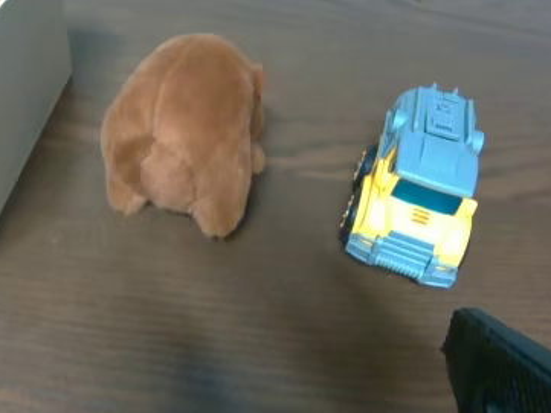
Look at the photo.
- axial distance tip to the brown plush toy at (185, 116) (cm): 15.8
